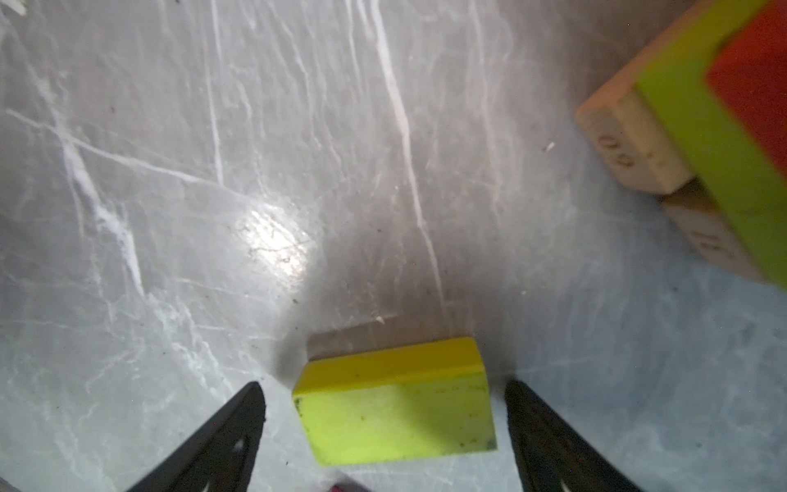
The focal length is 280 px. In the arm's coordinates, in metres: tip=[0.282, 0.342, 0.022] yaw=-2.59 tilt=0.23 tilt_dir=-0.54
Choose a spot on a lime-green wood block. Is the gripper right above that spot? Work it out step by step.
Lime-green wood block: at (394, 404)
Spot straight below the gripper: (381, 396)
Error right in the image ≈ 0.005 m
Error up in the image ≈ 0.005 m, ignoring height (the point only appears below the landing spot because of the viewpoint)
Image right, in the arm's axes = (cos(yaw), sin(yaw)) = (cos(-2.59), sin(-2.59)) = (-0.852, -0.524)
Image up, in the arm's axes = (-sin(yaw), cos(yaw)) = (0.524, -0.852)
Move = error right × image right + error up × image up = 0.005 × (-0.852, -0.524) + 0.005 × (0.524, -0.852) = (-0.002, -0.007) m
New position = tip + move = (0.282, 0.342) + (-0.002, -0.007) = (0.280, 0.335) m
Length of the move = √((-0.002)² + (-0.007)²) = 0.007 m
Lined up (within 0.02 m)? 0.007 < 0.02, so yes
